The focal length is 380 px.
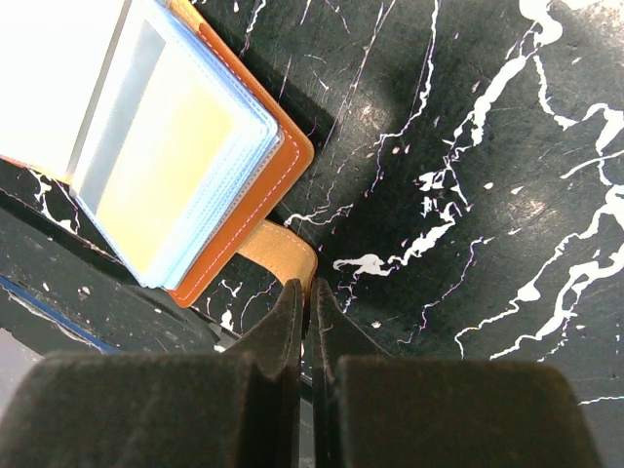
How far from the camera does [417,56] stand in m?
0.112

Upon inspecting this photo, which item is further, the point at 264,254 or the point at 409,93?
the point at 264,254

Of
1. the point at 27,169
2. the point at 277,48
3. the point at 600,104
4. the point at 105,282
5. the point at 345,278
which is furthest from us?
the point at 105,282

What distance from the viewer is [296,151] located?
0.121m

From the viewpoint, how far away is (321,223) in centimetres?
15.0

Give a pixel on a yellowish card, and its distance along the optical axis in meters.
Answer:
(195, 160), 0.128 meters

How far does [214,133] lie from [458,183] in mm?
80

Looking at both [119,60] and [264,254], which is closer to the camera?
[119,60]

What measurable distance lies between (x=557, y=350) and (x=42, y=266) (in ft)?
0.909

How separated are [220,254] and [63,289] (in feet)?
0.492

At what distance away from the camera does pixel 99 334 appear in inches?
9.74

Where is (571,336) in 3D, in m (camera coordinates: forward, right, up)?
(0.137, 0.094, -0.036)

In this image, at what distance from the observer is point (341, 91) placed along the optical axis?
12.4 cm

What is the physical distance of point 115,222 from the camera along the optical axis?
158 mm

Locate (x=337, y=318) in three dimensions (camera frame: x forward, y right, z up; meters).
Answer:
(0.101, 0.007, -0.021)

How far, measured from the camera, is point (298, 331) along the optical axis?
0.304 feet

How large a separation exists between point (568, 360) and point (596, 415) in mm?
30

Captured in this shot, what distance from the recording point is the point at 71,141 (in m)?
0.155
